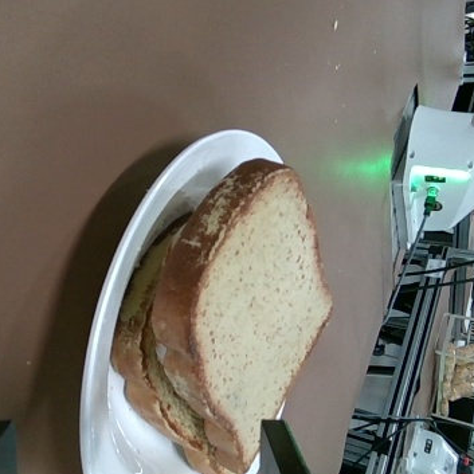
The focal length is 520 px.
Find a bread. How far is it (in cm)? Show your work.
Position in the image: (242, 297)
Endpoints: (187, 401), (301, 185)
Apparent size = √((301 − 187)² + (401 − 185)²) = 244 px
Physical size ≈ 11.3 cm
Depth = focal length × physical size ÷ apparent size = 520 × 11.3 ÷ 244 = 24.1 cm
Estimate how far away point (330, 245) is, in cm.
52.6
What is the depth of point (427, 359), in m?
1.449
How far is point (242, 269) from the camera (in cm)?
22.1
